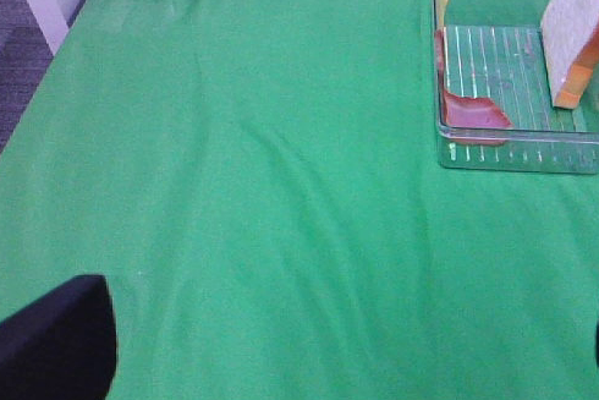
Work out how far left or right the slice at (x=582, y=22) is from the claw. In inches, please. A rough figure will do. Close to 7 in right.
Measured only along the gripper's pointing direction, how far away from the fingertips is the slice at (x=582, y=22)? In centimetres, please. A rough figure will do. Around 36 cm to go.
